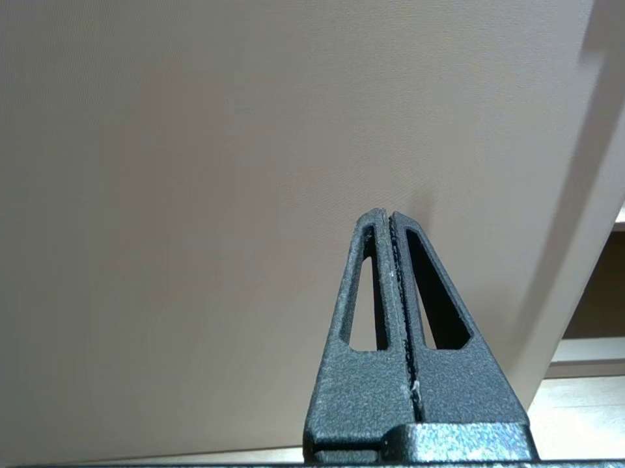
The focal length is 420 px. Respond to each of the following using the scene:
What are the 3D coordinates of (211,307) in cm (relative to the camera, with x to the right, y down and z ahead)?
(-12.7, 9.3, 54.6)

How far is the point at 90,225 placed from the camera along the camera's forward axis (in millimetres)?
470

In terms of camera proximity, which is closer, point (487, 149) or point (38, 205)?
point (487, 149)

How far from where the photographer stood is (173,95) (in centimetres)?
37.4

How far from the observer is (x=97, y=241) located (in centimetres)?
48.4

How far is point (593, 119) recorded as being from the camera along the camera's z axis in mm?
367

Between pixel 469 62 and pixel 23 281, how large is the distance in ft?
1.793

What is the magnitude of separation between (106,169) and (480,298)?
17.59 inches

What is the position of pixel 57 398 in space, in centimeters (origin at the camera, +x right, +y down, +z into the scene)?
(-39.9, 25.9, 69.4)

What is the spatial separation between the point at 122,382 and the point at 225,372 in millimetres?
163

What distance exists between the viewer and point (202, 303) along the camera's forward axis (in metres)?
0.543

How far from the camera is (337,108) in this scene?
1.225 feet

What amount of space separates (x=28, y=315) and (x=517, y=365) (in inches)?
26.86

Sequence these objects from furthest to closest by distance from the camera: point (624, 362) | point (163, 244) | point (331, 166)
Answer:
point (624, 362) > point (163, 244) > point (331, 166)

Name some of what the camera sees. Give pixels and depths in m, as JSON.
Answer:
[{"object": "door panel", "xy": [193, 163], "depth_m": 0.416}]

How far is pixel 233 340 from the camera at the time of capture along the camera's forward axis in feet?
1.934

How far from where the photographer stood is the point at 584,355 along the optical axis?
0.778 m

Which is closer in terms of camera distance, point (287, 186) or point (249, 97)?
point (249, 97)
